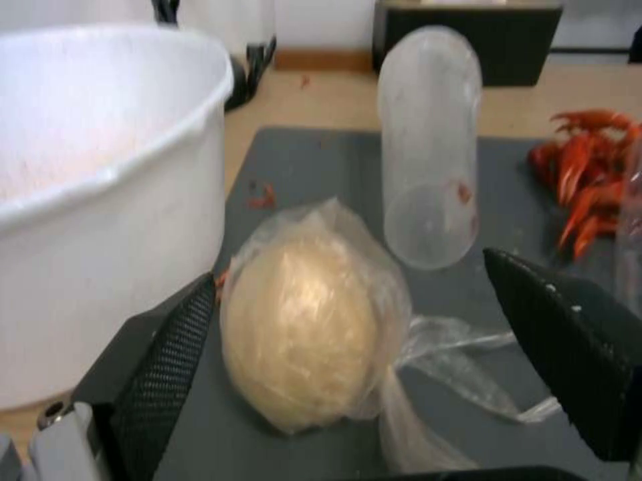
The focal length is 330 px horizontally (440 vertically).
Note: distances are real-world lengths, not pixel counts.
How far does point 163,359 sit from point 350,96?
17.20 inches

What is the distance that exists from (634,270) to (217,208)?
278mm

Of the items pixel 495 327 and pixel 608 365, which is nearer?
pixel 608 365

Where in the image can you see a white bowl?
[87, 181]

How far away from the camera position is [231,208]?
0.300m

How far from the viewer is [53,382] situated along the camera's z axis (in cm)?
17.3

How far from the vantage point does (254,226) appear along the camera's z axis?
283 mm

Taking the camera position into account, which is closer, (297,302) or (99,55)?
(297,302)

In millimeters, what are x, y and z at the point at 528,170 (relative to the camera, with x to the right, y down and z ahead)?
(211, -56, 325)

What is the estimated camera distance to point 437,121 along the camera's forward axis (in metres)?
0.240

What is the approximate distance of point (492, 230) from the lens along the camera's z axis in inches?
10.64

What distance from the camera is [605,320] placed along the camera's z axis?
7.5 cm

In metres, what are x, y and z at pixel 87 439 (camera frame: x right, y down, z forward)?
(-0.046, 0.030, 0.064)

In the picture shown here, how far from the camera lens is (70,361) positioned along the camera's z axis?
0.556ft

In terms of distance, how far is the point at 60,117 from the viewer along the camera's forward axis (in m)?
0.273

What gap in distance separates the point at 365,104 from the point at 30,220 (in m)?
0.400

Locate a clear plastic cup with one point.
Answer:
[428, 147]

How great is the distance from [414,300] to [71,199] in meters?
0.196
